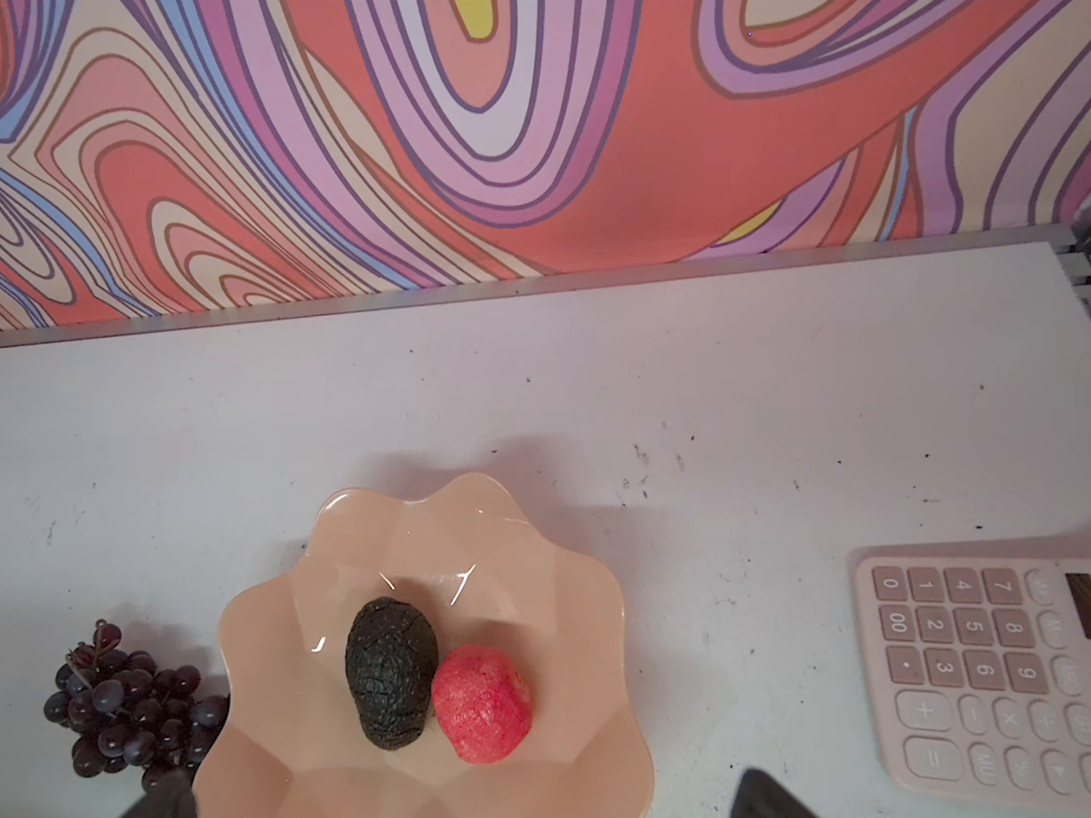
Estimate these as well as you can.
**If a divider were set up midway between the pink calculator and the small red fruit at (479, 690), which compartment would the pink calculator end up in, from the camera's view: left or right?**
Right

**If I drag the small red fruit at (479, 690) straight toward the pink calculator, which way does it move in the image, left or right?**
Right

